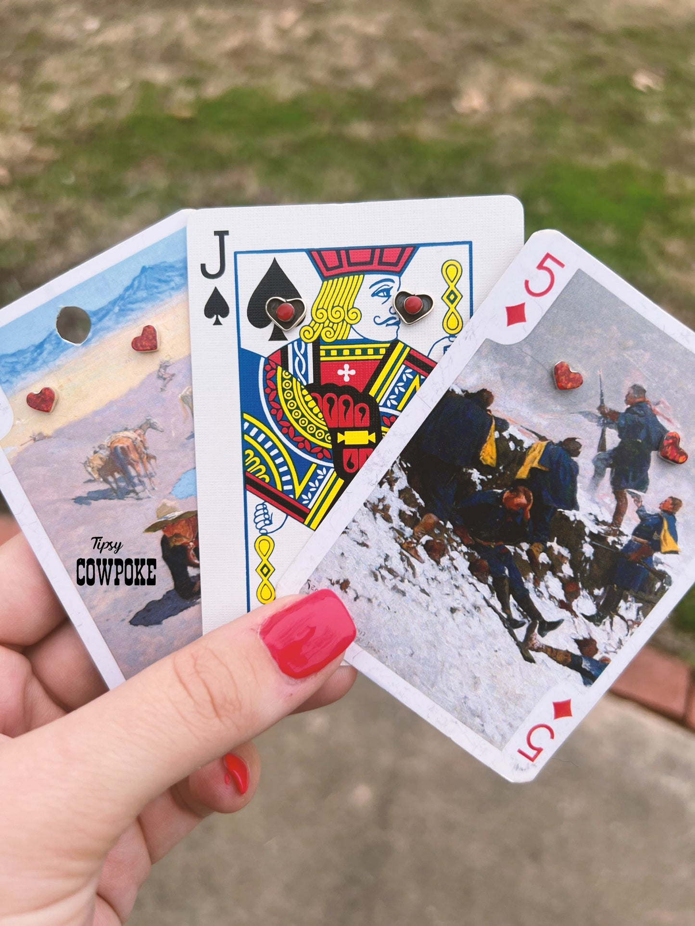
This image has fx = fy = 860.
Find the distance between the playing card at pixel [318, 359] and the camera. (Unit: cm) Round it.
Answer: Somewhere near 17 cm.
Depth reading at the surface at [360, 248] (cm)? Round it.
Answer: It's about 17 cm away.
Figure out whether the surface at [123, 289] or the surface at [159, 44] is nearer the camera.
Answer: The closer one is the surface at [123, 289].
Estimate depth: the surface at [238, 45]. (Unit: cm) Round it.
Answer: About 23 cm.
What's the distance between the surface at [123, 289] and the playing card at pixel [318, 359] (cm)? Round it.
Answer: Straight line: 4 cm.
